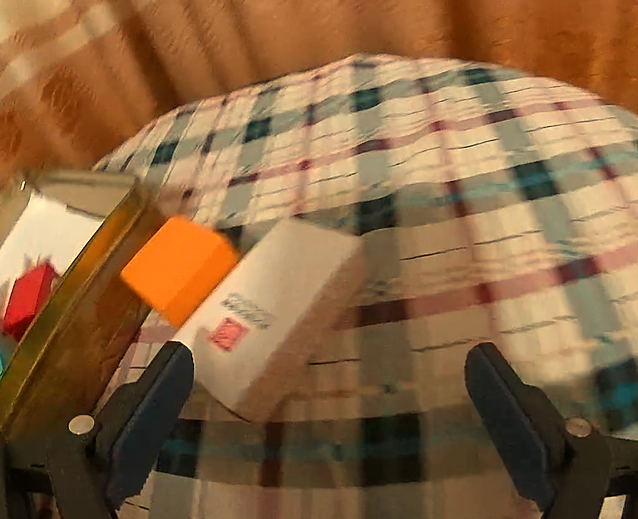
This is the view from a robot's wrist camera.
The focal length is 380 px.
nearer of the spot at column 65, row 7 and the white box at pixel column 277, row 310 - The white box at pixel column 277, row 310
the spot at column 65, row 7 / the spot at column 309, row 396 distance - 21 inches
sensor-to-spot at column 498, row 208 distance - 6 inches
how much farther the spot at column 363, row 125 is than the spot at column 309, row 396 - 4 inches
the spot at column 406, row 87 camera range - 9 inches
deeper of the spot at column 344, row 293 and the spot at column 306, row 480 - The spot at column 344, row 293
